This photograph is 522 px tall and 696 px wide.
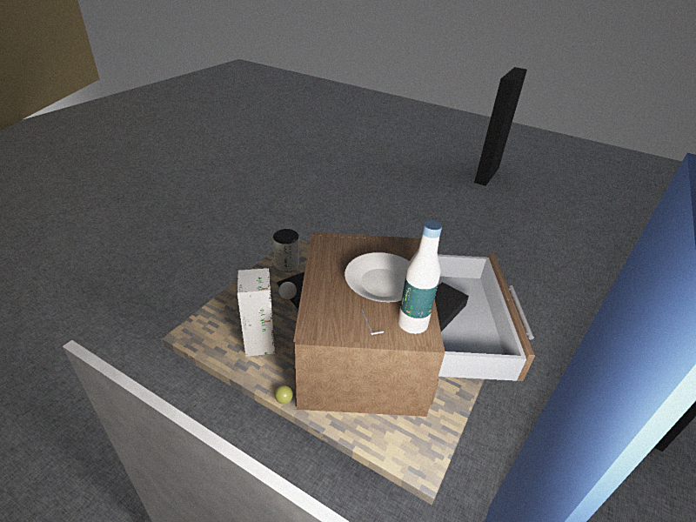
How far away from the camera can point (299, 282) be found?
1.272 metres

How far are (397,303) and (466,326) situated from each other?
0.657 ft

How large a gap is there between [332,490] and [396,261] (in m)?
1.132

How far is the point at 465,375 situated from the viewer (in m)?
0.894

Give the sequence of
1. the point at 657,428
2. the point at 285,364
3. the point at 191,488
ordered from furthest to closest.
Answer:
1. the point at 285,364
2. the point at 191,488
3. the point at 657,428

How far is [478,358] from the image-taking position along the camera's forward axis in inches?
33.88

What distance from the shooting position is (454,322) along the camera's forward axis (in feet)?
3.340

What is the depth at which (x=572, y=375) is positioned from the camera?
106.1cm

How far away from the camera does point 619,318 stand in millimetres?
815

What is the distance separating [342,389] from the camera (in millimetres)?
897

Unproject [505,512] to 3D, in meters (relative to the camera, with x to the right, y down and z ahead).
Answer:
(0.437, 0.698, 1.224)

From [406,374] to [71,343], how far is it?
2.158 ft

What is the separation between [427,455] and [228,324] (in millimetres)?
573

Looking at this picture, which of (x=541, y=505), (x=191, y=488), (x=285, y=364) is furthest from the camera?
(x=285, y=364)

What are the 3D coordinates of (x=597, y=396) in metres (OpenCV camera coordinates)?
(0.422, 0.229, 0.747)

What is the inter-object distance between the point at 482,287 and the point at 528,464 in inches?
19.49

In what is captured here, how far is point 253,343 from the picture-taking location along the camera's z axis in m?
1.026

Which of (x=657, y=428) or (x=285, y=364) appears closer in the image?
(x=657, y=428)

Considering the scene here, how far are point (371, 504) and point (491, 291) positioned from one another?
1069 millimetres

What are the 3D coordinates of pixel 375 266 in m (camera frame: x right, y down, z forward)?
(0.062, 0.013, 1.003)

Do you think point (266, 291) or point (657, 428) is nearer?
point (657, 428)

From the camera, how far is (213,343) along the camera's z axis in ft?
3.533
